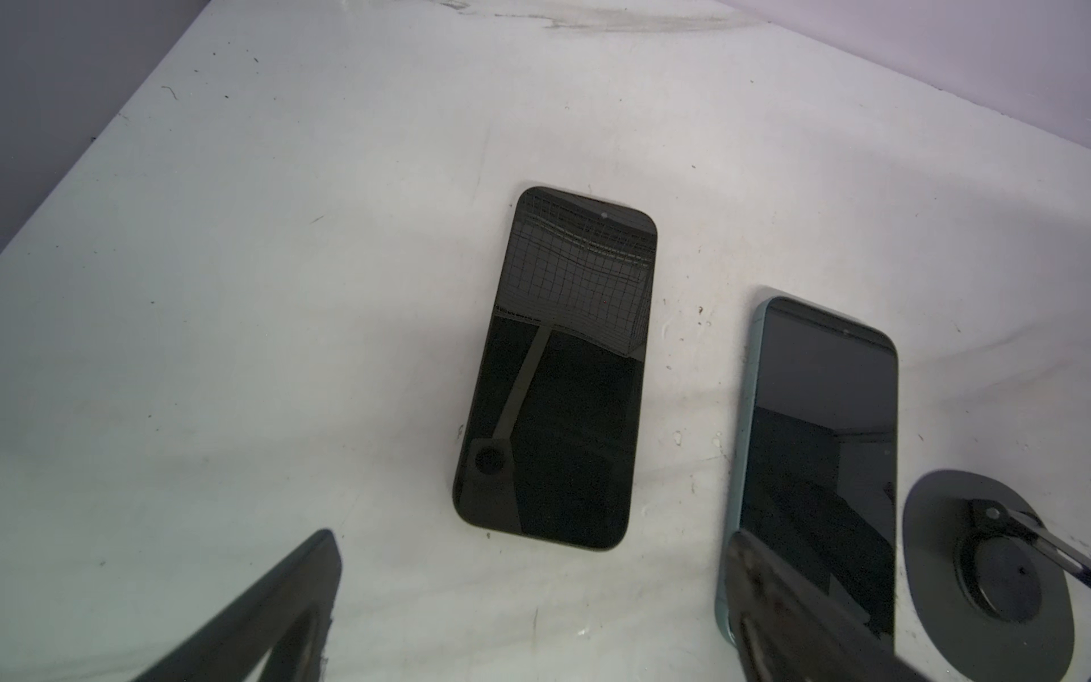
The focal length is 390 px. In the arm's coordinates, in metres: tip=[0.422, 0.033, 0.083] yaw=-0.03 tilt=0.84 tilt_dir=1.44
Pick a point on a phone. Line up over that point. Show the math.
Phone: at (812, 495)
Going straight down, the gripper lands at: (513, 535)
Offset right in the image ≈ 0.132 m
Offset up in the image ≈ 0.013 m
Image right, in the arm's axes = (cos(yaw), sin(yaw)) = (cos(-0.03), sin(-0.03)) = (1.000, -0.030)
Image up, in the arm's axes = (-sin(yaw), cos(yaw)) = (0.030, 1.000)
Move = offset right * image right + offset up * image up = 0.132 * (1.000, -0.030) + 0.013 * (0.030, 1.000) = (0.132, 0.009) m
Goal = tip + move = (0.422, 0.033) + (0.132, 0.009) = (0.554, 0.042) m
Length of the move = sqrt(0.132^2 + 0.009^2) = 0.132 m
Lined up already (within 0.02 m)? 0.132 >= 0.02, so no
